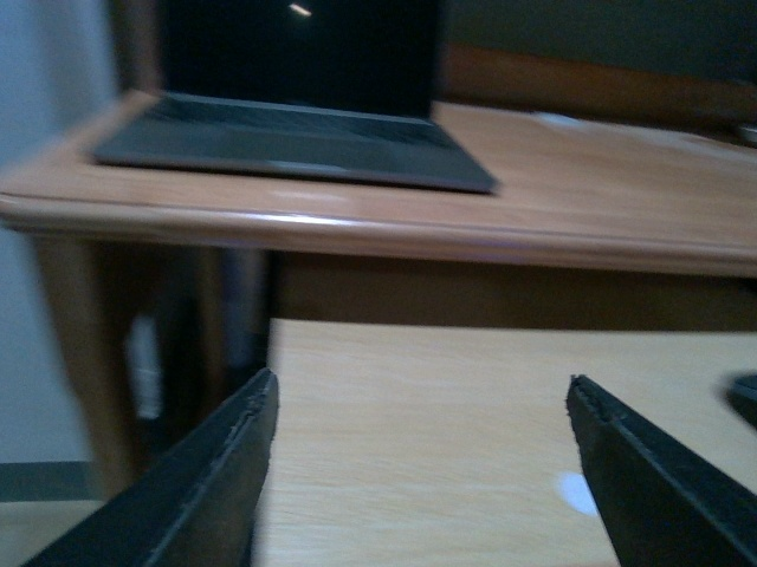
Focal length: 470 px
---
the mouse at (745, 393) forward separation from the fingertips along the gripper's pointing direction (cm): 17.0
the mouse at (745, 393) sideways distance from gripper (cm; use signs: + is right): 25.0
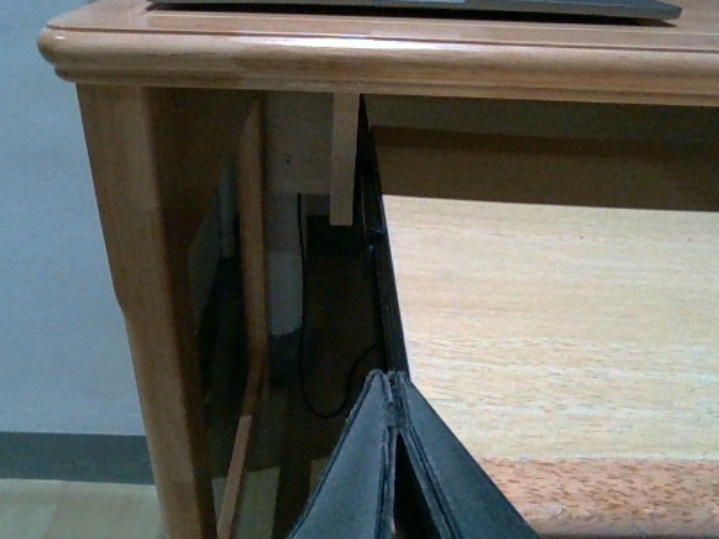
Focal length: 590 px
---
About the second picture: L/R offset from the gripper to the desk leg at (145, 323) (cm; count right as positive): -12.8
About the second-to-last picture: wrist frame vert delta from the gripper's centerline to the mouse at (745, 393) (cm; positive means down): 15.8
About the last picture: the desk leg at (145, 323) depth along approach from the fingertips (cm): 22.8
